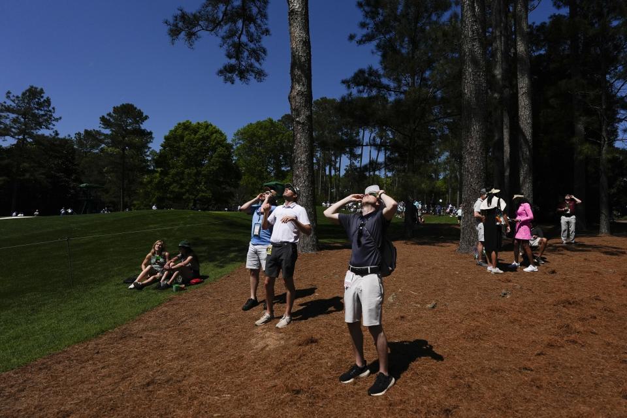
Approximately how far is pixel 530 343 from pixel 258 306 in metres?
4.36

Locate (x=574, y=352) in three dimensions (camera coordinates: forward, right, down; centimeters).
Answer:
(432, 319, 175)

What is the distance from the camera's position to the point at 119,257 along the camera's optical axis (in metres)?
12.7

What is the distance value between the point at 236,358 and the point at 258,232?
92.2 inches

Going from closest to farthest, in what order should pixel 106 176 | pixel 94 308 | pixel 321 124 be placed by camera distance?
pixel 94 308 < pixel 321 124 < pixel 106 176

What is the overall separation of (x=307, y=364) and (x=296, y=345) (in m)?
0.54

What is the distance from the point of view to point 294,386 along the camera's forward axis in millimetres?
3803

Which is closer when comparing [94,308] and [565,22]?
[94,308]

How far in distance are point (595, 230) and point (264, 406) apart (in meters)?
22.2

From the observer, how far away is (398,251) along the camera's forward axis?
11.1m

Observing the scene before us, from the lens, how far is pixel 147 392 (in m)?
4.11

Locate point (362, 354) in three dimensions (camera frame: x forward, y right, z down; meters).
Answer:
(3.88, 0.53, 1.60)

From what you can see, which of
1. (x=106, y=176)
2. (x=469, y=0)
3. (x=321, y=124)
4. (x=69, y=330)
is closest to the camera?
(x=69, y=330)

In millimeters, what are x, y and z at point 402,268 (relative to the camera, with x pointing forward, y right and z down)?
(8422, 2124, 1423)

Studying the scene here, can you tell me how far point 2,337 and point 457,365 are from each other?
775 cm

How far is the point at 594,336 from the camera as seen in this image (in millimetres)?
4746

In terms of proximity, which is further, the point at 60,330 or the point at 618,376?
the point at 60,330

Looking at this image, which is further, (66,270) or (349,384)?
(66,270)

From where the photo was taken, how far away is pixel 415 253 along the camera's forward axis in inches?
412

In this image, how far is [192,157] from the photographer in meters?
44.0

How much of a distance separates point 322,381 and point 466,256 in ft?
23.6

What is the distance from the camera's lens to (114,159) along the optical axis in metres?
48.8

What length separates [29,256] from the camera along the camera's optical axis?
13727 millimetres
